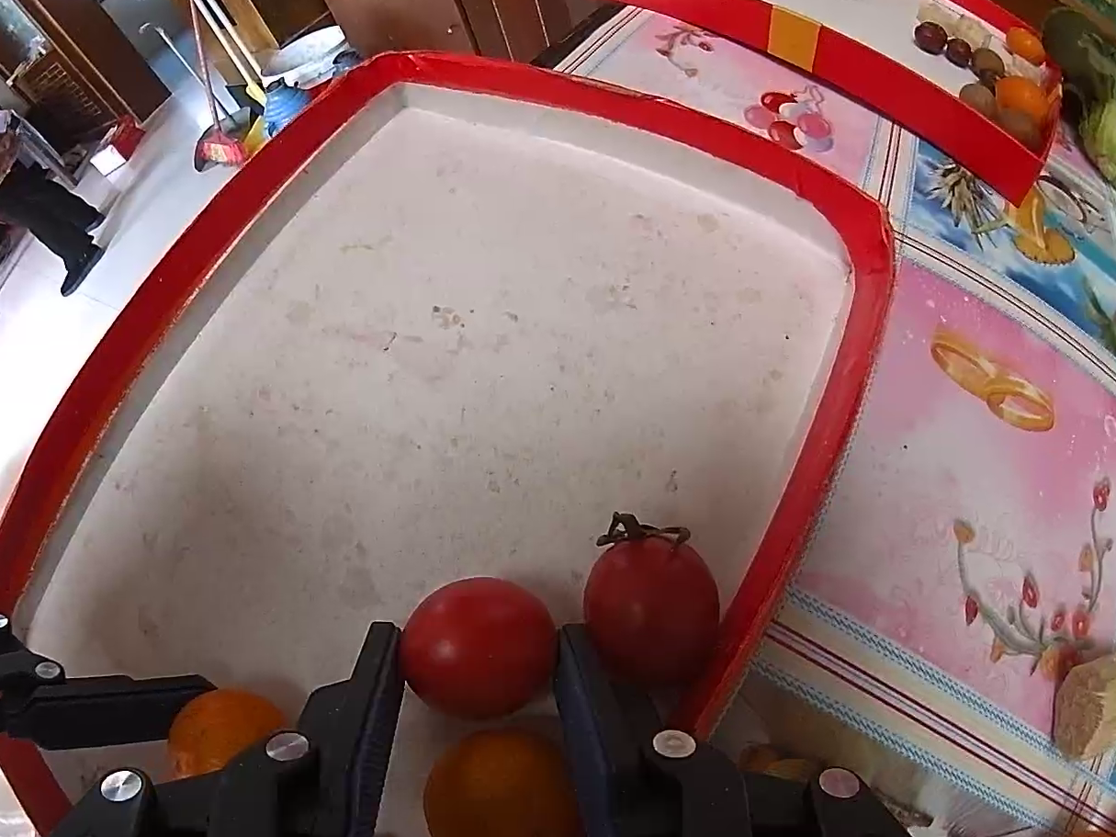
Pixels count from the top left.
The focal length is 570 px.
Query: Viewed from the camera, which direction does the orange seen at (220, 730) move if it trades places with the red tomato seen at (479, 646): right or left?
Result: right
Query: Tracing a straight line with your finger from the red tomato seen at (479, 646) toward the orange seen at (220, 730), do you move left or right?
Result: left
